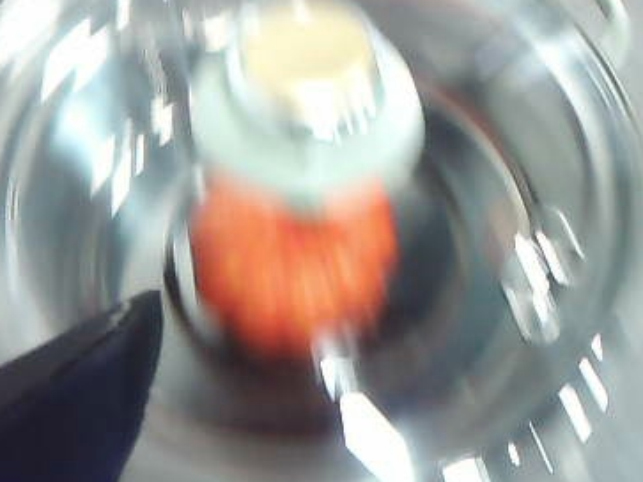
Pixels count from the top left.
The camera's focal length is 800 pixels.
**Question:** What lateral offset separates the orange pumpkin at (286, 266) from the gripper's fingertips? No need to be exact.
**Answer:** To be in line with the orange pumpkin at (286, 266), the fingertips should slide 54 mm to the left.

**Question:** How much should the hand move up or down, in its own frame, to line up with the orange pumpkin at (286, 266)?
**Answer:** For the arm to point straight at the orange pumpkin at (286, 266), its up/down shift in gripper coordinates is 74 mm down.

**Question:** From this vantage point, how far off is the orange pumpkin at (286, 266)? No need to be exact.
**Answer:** The camera is separated from the orange pumpkin at (286, 266) by 300 mm.

